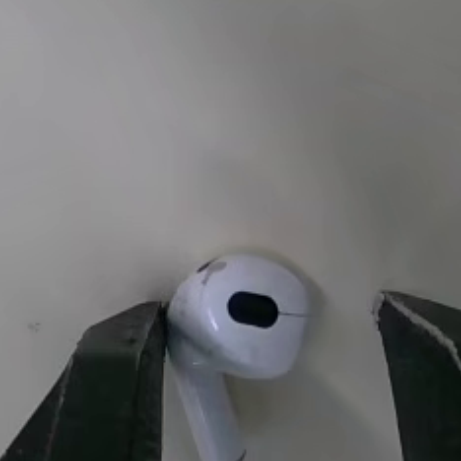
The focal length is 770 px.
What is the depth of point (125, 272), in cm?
10.9
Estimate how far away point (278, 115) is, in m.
0.103
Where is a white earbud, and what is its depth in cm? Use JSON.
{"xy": [241, 328], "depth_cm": 9.9}
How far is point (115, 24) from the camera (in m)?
0.100
